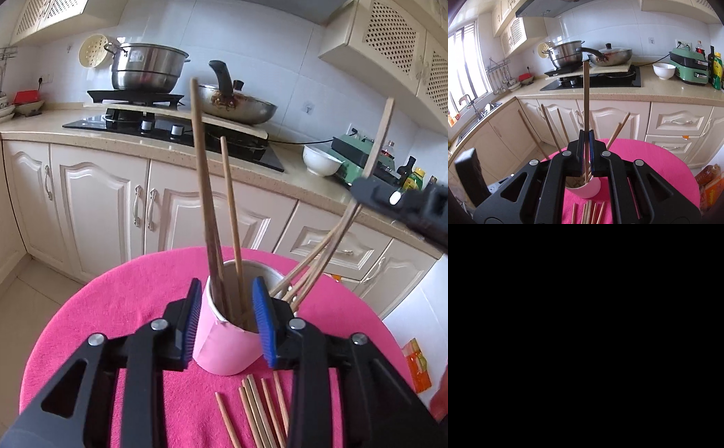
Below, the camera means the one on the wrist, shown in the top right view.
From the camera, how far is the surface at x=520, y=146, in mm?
1040mm
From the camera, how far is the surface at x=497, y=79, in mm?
1133mm
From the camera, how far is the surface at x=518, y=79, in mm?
1405mm
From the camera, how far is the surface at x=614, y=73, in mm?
648mm
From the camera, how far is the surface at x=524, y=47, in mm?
1136mm
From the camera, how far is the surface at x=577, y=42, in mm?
715mm
